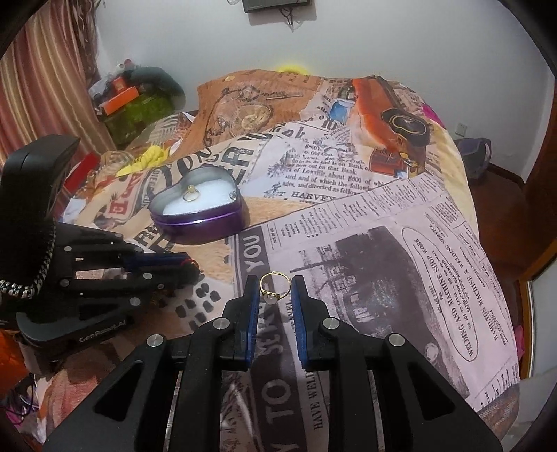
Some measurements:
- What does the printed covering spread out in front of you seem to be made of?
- It seems to be made of fabric.
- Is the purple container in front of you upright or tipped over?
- It is upright.
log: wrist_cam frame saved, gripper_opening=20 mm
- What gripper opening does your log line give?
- 20 mm
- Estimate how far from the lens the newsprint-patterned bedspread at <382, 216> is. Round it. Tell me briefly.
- The depth of the newsprint-patterned bedspread at <382, 216> is 19 cm.
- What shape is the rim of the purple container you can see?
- Round
